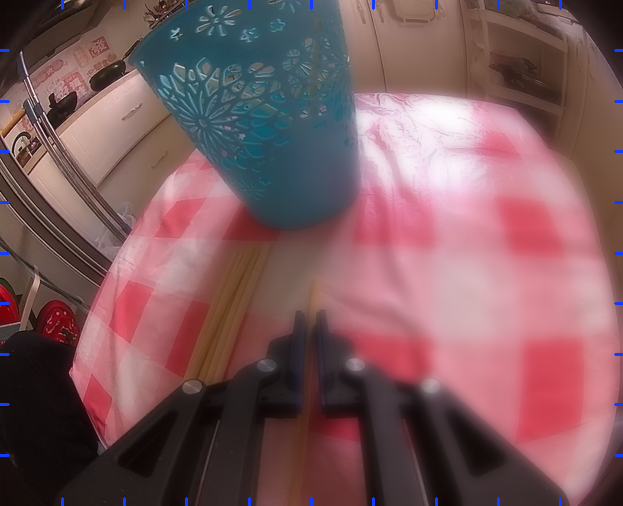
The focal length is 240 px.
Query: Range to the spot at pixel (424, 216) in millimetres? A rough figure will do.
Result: about 150 mm
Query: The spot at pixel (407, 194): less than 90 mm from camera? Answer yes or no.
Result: no
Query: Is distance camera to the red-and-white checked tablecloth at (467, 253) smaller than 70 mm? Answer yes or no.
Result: no
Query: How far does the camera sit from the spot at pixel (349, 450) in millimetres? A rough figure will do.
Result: about 86 mm
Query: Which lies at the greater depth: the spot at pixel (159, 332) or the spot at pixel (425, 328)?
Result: the spot at pixel (159, 332)
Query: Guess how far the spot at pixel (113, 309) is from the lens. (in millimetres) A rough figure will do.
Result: about 184 mm
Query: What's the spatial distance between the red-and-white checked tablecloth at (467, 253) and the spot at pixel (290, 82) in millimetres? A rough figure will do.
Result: about 137 mm
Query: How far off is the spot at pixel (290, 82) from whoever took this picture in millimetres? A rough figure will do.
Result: about 87 mm
